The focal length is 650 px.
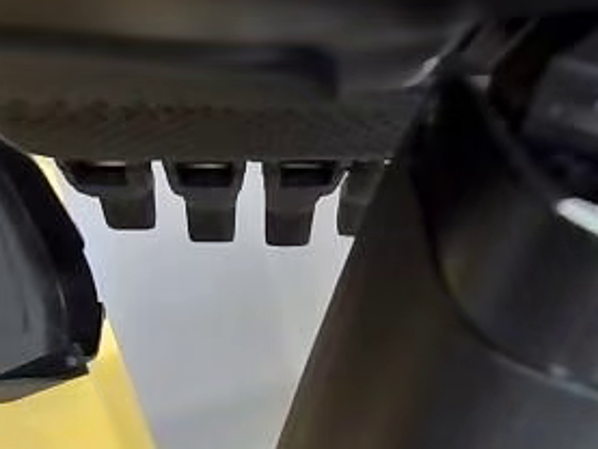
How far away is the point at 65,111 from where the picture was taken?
81mm

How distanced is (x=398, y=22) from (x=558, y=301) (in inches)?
1.05

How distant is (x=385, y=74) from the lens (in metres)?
0.061

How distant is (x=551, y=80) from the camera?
5.6cm

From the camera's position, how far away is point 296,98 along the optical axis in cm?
6.6

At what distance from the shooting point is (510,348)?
5.7 cm

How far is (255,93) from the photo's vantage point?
0.214 ft

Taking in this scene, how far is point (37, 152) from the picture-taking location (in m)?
0.090

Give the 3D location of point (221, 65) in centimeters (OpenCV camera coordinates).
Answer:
(-0.7, -1.5, 6.2)

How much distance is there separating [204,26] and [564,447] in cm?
4.9

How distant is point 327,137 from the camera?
81mm

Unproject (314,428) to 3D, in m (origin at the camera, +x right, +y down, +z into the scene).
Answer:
(0.002, 0.023, 0.072)

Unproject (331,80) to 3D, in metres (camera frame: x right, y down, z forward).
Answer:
(0.003, -0.013, 0.062)

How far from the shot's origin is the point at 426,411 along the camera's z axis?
0.061 metres
